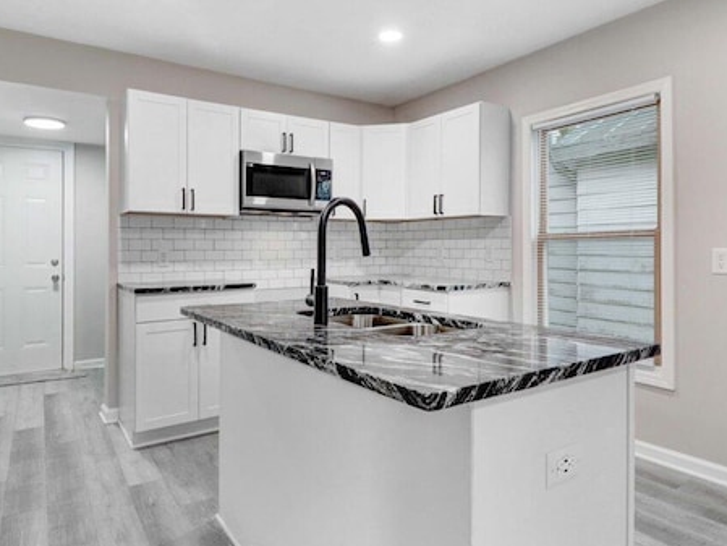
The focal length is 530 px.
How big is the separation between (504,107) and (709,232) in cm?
162

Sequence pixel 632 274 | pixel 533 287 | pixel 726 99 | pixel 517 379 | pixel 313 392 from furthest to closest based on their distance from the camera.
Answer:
pixel 533 287, pixel 632 274, pixel 726 99, pixel 313 392, pixel 517 379

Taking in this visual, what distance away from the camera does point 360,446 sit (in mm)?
1340

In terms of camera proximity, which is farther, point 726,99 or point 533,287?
point 533,287

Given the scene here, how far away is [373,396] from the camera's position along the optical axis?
1299 mm

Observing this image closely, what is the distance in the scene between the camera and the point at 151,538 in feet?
6.95

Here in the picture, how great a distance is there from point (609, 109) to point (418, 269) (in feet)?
6.83

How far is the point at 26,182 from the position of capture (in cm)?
480

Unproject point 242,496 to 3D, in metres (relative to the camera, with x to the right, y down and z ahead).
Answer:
(-0.46, 0.84, 1.99)

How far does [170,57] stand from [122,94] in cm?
42

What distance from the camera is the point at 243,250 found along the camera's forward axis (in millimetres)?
4145

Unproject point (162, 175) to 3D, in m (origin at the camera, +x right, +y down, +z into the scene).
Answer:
(-1.32, -0.64, 3.38)

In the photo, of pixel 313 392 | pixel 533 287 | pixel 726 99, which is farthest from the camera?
pixel 533 287

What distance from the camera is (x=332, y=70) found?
3889 mm

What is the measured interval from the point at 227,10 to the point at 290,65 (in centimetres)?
89

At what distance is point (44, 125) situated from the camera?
13.6ft

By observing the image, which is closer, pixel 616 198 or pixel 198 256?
pixel 616 198

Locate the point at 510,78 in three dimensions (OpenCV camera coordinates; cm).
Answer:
(105, -139, 376)

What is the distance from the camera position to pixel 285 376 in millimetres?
1670

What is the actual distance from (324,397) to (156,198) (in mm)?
2410

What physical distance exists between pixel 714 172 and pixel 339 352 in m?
2.39

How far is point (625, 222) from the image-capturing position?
317 cm

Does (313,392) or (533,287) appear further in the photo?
(533,287)
